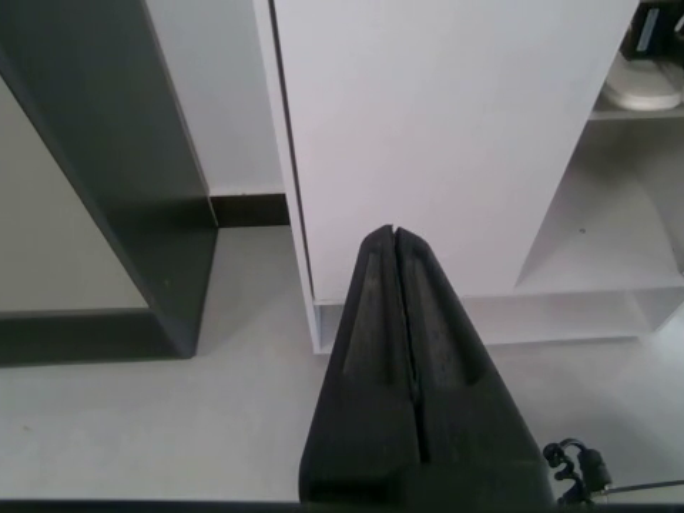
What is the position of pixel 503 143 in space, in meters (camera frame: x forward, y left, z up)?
(0.428, -0.150, 0.105)

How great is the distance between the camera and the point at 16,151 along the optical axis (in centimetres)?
41.9

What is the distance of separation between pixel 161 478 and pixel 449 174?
0.538m

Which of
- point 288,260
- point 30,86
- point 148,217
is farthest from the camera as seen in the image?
point 288,260

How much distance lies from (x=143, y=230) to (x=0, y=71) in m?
0.241

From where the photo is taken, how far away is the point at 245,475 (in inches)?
24.32

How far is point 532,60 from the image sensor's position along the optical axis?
36.7cm

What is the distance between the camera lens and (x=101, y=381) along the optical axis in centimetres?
71.3

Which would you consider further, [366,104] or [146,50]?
[146,50]

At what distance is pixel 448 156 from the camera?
43.7 cm

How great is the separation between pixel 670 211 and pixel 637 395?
273mm

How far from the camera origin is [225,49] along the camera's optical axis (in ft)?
2.132

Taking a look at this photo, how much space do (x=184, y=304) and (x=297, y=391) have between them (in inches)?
8.36

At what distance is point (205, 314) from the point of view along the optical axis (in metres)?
0.785

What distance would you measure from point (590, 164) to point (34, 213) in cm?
76.4

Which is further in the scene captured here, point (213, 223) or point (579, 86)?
point (213, 223)

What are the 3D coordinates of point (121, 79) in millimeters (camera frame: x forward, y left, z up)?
(536, 250, 201)

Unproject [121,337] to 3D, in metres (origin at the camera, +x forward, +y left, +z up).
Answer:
(0.736, 0.345, -0.127)

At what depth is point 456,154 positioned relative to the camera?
17.16 inches

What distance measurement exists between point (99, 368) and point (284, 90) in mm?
566

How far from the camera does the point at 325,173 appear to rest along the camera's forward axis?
0.449 metres

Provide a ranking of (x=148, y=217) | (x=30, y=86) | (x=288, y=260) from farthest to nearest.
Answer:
(x=288, y=260), (x=148, y=217), (x=30, y=86)

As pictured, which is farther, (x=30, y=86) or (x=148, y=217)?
(x=148, y=217)
